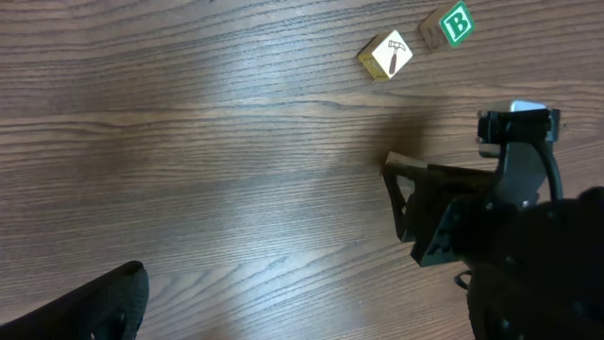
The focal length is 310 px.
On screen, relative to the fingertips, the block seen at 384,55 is higher.
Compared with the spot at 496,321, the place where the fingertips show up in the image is higher.
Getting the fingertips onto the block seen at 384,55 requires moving 7.1 centimeters right, 4.5 centimeters up and 21.1 centimeters forward.
